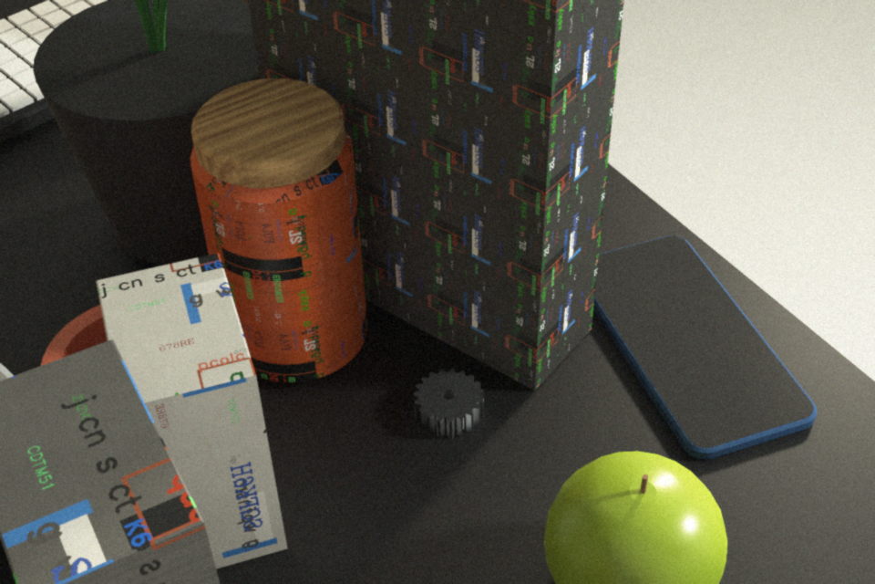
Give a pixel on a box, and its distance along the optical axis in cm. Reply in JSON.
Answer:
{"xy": [200, 397], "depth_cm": 49.5}

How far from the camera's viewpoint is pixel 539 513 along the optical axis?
0.596 m

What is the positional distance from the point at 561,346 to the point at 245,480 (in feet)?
0.665

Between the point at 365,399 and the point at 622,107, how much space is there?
1.626 metres

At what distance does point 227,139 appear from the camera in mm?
571

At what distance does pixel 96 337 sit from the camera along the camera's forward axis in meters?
0.672

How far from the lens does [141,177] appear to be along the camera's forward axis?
669mm

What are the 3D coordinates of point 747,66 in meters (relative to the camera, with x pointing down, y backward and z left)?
(-0.427, -2.273, -0.587)

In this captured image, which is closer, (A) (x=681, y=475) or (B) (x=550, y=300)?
(A) (x=681, y=475)

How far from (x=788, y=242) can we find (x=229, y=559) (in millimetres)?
1504

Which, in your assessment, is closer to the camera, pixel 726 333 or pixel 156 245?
pixel 726 333

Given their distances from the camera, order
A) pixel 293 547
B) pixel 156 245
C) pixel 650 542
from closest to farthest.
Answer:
pixel 650 542
pixel 293 547
pixel 156 245

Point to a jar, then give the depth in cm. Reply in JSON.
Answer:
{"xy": [283, 223], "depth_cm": 57.7}

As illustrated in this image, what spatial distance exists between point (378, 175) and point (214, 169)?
0.321ft

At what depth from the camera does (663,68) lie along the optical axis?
2.272 meters

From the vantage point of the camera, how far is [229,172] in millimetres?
562

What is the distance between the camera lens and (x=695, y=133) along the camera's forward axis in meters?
2.123

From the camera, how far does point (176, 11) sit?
713 millimetres

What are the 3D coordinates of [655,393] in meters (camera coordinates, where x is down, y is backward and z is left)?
(0.054, -0.641, -0.116)
